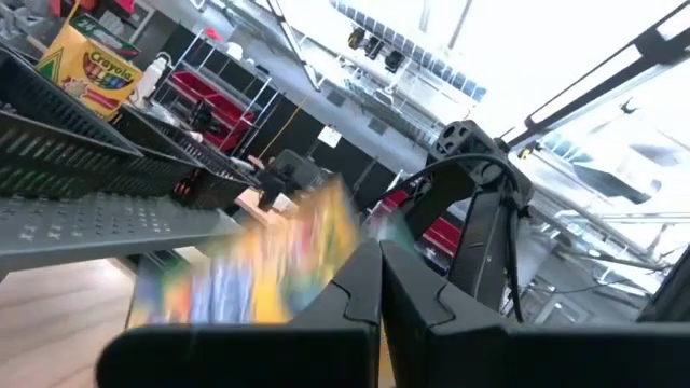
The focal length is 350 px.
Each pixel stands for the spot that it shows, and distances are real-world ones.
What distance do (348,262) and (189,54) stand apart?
535.4 cm

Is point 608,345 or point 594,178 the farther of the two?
point 594,178

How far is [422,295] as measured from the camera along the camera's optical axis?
0.226 ft

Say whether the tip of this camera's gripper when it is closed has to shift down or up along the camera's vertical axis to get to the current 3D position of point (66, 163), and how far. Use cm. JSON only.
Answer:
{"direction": "up", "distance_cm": 4.0}

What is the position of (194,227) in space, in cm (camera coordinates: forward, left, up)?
(36.2, 16.0, -3.2)

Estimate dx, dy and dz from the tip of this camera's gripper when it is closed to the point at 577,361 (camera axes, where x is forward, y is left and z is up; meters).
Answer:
(-0.074, -0.014, 0.002)

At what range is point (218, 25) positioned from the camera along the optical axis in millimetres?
4611

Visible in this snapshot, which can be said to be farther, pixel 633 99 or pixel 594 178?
pixel 594 178

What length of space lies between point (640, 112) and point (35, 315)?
355.1 cm

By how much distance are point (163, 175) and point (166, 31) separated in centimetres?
533.5

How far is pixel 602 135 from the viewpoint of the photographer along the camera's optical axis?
10.055 ft

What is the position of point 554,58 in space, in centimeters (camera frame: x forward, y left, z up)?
(280.0, -167.5, 111.9)

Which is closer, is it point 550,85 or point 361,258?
point 361,258

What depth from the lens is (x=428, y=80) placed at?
3.770 m

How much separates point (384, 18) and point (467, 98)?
1183mm

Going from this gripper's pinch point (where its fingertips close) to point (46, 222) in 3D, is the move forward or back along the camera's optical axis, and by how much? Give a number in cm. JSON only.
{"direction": "forward", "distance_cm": 9.9}

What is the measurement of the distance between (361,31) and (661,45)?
280.4cm

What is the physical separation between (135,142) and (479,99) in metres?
3.754

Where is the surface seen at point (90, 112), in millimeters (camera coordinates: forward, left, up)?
(271, 203, 66)

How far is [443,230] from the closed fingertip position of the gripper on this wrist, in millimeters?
3942

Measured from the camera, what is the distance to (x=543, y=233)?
422.8 centimetres

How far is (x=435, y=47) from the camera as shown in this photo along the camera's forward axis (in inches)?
136.12

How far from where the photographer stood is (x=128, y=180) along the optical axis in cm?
29.9

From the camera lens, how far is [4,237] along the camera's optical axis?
0.176 metres

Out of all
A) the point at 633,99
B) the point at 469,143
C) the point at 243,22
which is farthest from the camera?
the point at 243,22

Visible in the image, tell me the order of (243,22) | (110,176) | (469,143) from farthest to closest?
(243,22), (469,143), (110,176)

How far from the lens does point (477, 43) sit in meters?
3.145
